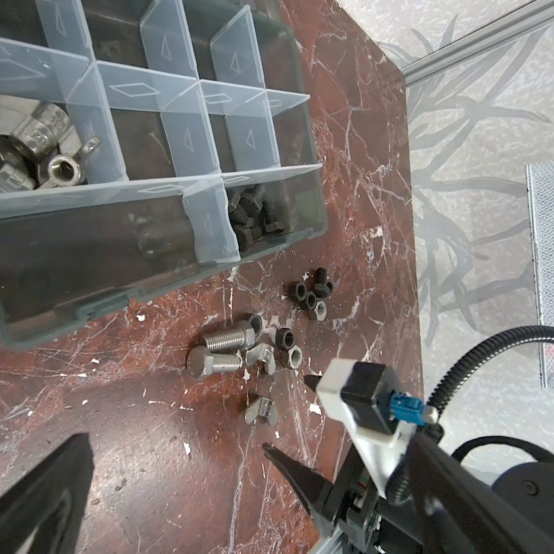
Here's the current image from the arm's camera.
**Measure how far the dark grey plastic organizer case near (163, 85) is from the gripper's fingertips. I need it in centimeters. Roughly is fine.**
22

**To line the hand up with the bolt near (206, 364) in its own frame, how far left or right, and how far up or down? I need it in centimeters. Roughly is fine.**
left: 4 and down: 9

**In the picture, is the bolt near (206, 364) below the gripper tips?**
no

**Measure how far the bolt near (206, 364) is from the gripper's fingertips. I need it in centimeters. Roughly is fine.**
17

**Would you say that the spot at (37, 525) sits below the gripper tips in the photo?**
yes

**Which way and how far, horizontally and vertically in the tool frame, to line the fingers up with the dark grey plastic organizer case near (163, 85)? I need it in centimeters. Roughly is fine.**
left: 6 and up: 10

